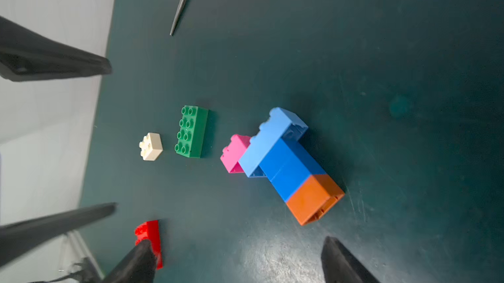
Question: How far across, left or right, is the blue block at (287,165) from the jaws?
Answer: 0.043 meters right.

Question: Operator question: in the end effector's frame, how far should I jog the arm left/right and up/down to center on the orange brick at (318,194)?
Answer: The in-plane displacement from the gripper axis to the orange brick at (318,194) amounts to 0.060 meters right and 0.023 meters down.

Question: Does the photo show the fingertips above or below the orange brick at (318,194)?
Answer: The fingertips appear below the orange brick at (318,194) in the photo.

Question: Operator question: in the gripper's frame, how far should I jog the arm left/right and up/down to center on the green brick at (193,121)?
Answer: In the tool frame, pointing the fingers straight at the green brick at (193,121) calls for a shift of 0.054 meters left and 0.037 meters down.

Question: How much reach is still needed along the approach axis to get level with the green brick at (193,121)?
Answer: Approximately 0.203 meters.

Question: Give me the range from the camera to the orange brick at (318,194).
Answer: The orange brick at (318,194) sits about 0.158 meters away.

